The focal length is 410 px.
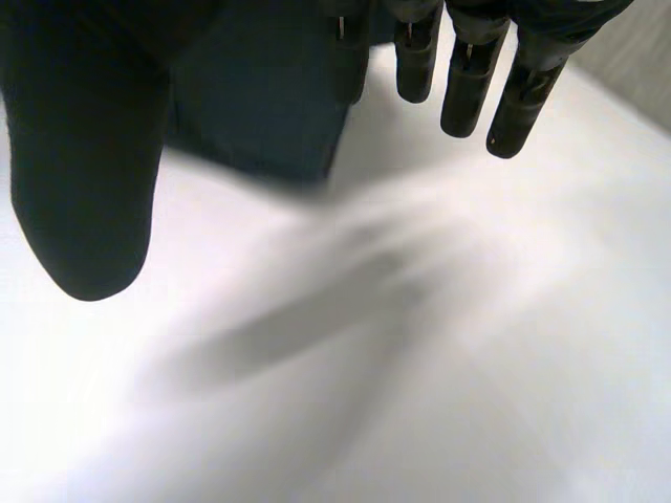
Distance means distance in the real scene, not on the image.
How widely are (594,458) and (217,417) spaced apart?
7.24 inches

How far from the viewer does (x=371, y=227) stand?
26.0cm

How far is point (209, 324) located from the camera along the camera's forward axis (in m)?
0.190

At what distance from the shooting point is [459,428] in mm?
192

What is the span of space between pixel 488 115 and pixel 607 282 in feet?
0.647

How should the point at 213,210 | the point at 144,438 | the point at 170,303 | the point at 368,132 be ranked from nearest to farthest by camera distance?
the point at 144,438 → the point at 170,303 → the point at 213,210 → the point at 368,132

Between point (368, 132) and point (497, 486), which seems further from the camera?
point (368, 132)

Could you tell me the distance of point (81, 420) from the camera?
152 millimetres

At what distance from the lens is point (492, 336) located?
23.3 cm

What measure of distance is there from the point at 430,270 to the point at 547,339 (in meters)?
0.080

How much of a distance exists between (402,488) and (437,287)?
112 mm

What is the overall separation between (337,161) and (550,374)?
0.187 m

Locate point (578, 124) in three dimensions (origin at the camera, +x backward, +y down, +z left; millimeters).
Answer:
(-474, -144, -285)

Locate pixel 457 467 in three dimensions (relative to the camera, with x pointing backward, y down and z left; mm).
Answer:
(-180, 96, -55)

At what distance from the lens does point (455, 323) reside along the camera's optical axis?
0.232 metres

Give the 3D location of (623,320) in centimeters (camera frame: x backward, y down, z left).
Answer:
(-27.5, 4.8, -19.6)

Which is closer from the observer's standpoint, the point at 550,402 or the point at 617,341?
the point at 550,402

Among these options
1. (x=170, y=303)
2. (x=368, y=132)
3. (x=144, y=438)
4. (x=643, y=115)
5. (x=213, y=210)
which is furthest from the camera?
(x=643, y=115)

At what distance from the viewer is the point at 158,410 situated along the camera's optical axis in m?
0.162

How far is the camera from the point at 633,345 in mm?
262

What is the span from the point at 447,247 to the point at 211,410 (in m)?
0.174

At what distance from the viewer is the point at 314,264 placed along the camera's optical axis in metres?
0.229

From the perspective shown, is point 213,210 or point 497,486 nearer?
point 497,486
